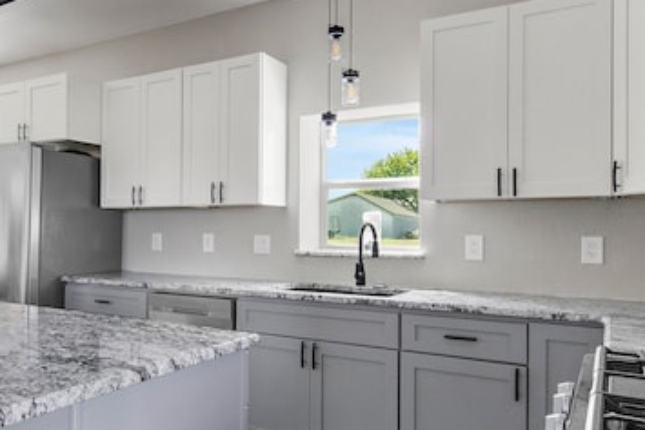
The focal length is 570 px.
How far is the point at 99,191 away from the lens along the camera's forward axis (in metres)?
3.96

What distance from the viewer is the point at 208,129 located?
3.45m

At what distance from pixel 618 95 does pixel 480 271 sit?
1.04m

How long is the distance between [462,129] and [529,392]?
3.98ft

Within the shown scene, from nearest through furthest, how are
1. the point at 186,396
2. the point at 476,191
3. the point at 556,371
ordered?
the point at 186,396
the point at 556,371
the point at 476,191

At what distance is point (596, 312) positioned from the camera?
2327 mm

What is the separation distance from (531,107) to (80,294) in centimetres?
280

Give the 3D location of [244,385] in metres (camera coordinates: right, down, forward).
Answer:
(-0.23, 0.50, 1.65)

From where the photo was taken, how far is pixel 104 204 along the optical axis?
386cm

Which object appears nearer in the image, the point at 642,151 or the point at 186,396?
the point at 186,396

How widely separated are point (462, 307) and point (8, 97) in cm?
374

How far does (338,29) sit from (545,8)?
0.95 m

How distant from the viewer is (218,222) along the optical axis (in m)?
3.77

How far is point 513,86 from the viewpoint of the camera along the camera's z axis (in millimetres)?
2701

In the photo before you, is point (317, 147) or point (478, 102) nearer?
point (478, 102)

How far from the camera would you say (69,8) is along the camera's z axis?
12.1ft

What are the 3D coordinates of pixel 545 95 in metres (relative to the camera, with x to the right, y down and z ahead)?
(0.97, -0.52, 2.64)

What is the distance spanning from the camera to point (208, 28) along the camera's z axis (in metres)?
3.88

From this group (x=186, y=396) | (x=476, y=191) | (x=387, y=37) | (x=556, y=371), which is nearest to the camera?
(x=186, y=396)

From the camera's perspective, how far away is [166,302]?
125 inches

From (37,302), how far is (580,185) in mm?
3081

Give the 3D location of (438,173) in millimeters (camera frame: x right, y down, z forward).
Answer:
(550, -199, 2829)
